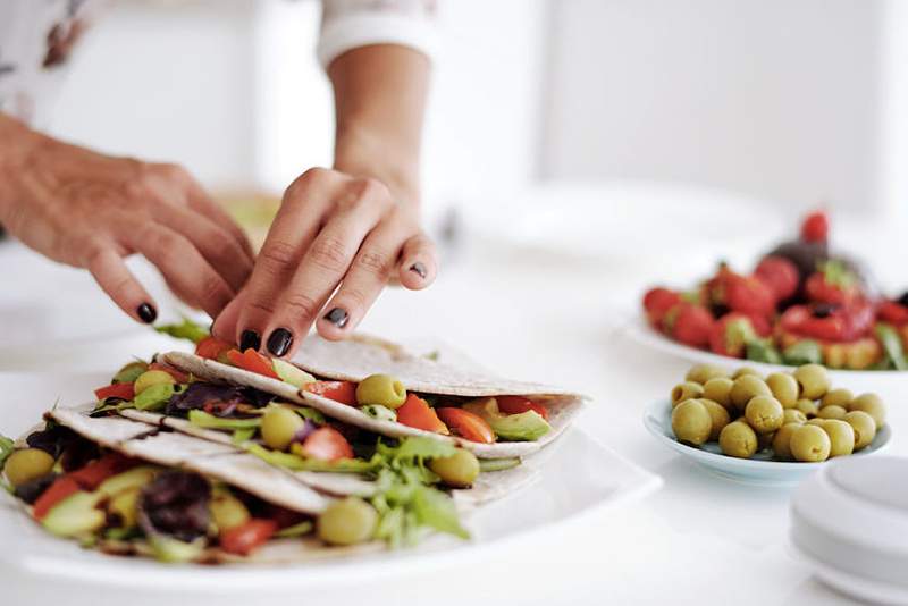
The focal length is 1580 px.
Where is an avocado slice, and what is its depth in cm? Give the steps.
Pixel: (510, 421)
Edge pixels: (463, 405), (547, 432)
Apparent size = sqrt((547 - 463)^2 + (432 - 405)^2) = 88 px
Real size: about 4.0 cm
Depth = focal length * real size / apparent size = 1580 * 4.0 / 88 = 71.8 cm
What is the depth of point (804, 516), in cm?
62.6
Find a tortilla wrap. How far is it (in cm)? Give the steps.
Pixel: (405, 372)
Edge pixels: (164, 355), (576, 413)
Apparent size = sqrt((576 - 164)^2 + (413 - 355)^2) = 416 px
Real size: about 20.0 cm
Depth = focal length * real size / apparent size = 1580 * 20.0 / 416 = 76.0 cm
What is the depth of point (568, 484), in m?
0.68
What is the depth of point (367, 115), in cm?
99.5
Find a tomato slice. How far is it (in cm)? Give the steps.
Pixel: (247, 536)
Edge pixels: (220, 547), (276, 524)
Apparent size = sqrt((276 - 220)^2 + (547 - 524)^2) = 61 px
Real size: about 2.3 cm
Depth = focal length * real size / apparent size = 1580 * 2.3 / 61 = 59.6 cm
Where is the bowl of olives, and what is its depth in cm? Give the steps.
Pixel: (766, 421)
Edge pixels: (644, 419), (891, 430)
Apparent size = sqrt((891 - 644)^2 + (430 - 419)^2) = 247 px
Real size: about 11.6 cm
Depth = focal length * real size / apparent size = 1580 * 11.6 / 247 = 74.2 cm
